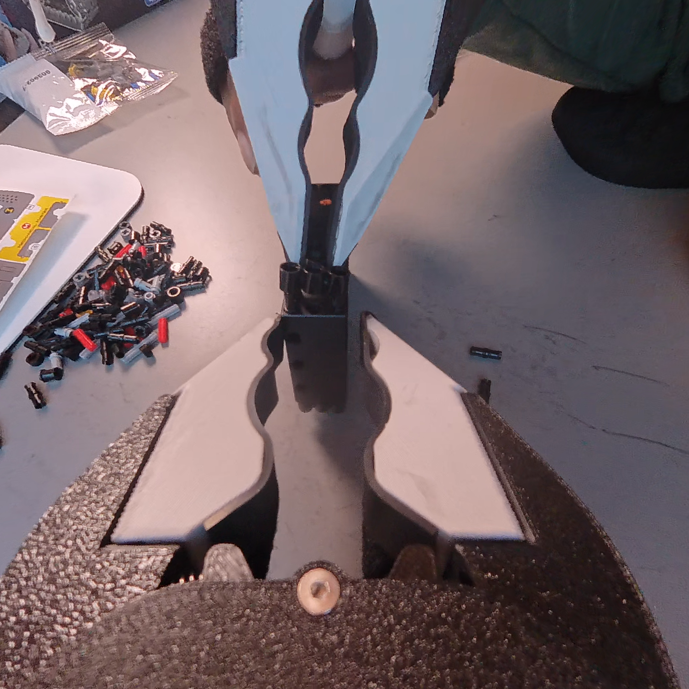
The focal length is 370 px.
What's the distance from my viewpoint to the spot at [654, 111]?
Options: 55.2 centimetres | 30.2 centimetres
30.2 centimetres
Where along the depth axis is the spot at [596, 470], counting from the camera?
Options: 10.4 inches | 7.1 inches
7.1 inches
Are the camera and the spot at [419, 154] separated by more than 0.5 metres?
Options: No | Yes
No
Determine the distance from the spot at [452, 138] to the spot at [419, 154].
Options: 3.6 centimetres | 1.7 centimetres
3.6 centimetres
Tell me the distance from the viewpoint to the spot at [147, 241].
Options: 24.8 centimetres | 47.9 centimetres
24.8 centimetres
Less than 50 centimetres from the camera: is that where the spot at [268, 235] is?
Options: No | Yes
Yes
